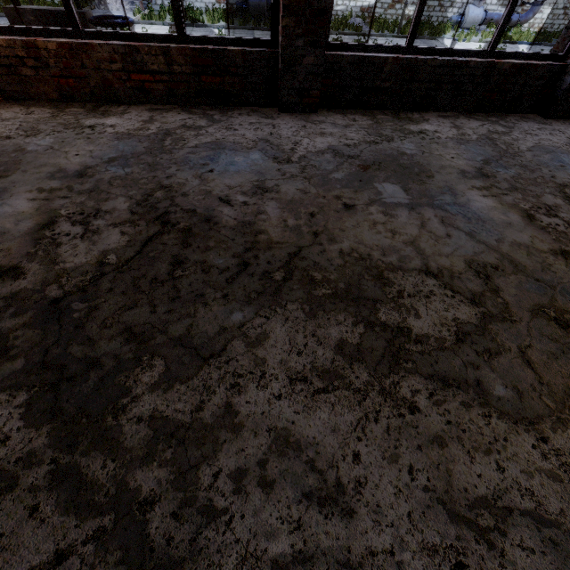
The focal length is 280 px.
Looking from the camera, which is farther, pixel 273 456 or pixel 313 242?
pixel 313 242

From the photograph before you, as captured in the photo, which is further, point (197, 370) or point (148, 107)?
point (148, 107)

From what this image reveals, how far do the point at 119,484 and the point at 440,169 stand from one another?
161 inches

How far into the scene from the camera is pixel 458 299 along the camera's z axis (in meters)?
2.12

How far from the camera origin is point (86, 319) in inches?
72.4

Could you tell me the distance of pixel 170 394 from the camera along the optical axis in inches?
61.5

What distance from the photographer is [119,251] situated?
225 cm

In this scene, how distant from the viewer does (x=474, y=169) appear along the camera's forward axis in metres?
3.48

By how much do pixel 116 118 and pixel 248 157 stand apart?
6.82ft

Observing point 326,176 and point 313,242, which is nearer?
point 313,242

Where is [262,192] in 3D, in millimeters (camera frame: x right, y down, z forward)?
(-231, -936, 2895)

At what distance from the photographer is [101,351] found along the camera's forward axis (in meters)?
1.70

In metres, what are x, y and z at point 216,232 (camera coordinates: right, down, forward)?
(-0.59, -0.45, 2.46)

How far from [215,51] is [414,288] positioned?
13.5ft

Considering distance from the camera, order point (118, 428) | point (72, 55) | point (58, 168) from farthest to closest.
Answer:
1. point (72, 55)
2. point (58, 168)
3. point (118, 428)

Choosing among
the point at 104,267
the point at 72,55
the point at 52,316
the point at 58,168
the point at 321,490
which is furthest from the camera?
the point at 72,55

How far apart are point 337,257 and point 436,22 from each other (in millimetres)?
25879

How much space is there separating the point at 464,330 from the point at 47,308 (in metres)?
2.79

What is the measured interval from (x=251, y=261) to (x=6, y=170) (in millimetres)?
2825

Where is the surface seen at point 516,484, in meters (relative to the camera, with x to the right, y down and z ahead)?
(1.12, 0.97, 1.38)

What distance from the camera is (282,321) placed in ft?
6.27

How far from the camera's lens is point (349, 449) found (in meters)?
1.44

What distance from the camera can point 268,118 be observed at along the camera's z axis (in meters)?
4.15
